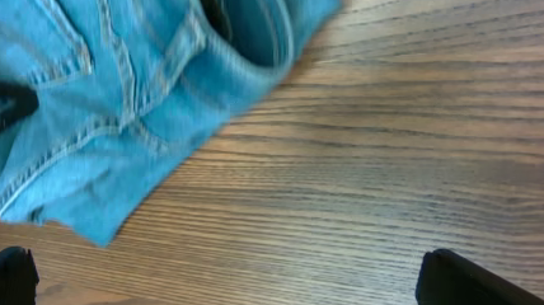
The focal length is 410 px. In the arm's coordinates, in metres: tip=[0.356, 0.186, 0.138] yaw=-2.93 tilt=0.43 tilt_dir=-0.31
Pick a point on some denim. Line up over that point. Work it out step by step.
Denim: at (141, 1)
Spot straight below the gripper: (325, 128)
Offset right in the picture ≈ -0.106 m
Offset up in the picture ≈ 0.069 m
Picture right, in the arm's axes = (cos(yaw), sin(yaw)) = (cos(-2.93), sin(-2.93)) = (-0.978, -0.210)
Picture up, in the arm's axes = (-sin(yaw), cos(yaw)) = (0.210, -0.978)
Move = offset right × picture right + offset up × picture up = -0.106 × (-0.978, -0.210) + 0.069 × (0.210, -0.978) = (0.118, -0.045) m
New position = tip + move = (0.356, 0.186) + (0.118, -0.045) = (0.474, 0.141) m
Distance to move = √(0.118² + (-0.045)²) = 0.126 m
Lined up to begin with (within 0.02 m)? 0.126 ≥ 0.02, so no
